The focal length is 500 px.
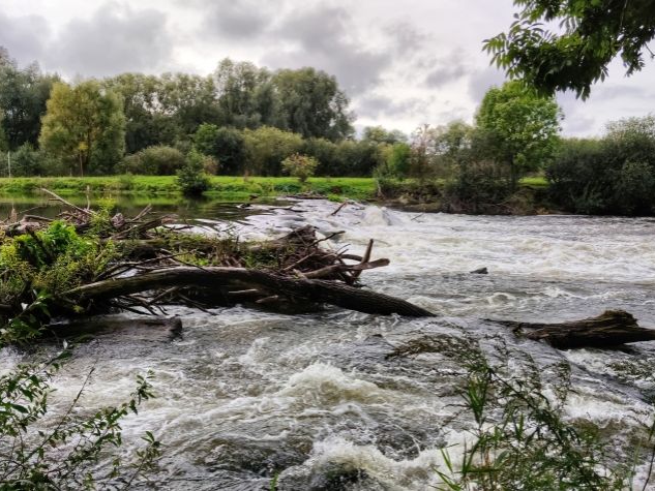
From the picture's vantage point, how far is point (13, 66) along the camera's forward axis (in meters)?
69.0

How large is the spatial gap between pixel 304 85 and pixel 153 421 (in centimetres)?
7790

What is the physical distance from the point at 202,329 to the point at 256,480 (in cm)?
380

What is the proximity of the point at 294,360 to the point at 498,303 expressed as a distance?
4760mm

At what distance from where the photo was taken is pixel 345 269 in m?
8.47

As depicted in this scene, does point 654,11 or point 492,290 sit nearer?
point 654,11

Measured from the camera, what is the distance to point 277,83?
265ft

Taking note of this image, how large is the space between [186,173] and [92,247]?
32.4m

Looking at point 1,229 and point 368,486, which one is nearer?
point 368,486

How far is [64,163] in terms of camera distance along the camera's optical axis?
52.8 m

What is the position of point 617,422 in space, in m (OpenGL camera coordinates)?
(2.56, -1.56, -4.29)

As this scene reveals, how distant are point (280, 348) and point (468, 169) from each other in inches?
1144

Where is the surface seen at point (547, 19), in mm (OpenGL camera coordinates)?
(2467, 2538, -5482)

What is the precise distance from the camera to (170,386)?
5.14 m

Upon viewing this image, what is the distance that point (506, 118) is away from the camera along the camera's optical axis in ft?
122

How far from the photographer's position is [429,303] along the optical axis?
8850 mm

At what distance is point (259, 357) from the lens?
6.00 meters

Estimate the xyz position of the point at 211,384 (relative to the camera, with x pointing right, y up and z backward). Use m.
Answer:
(-1.18, -1.42, -5.24)

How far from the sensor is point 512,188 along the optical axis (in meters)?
34.1

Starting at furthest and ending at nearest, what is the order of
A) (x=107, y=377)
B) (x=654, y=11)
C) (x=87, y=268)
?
(x=87, y=268) > (x=107, y=377) > (x=654, y=11)

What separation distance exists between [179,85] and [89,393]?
75.2 meters

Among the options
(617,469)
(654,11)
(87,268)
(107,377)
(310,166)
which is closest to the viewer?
(617,469)
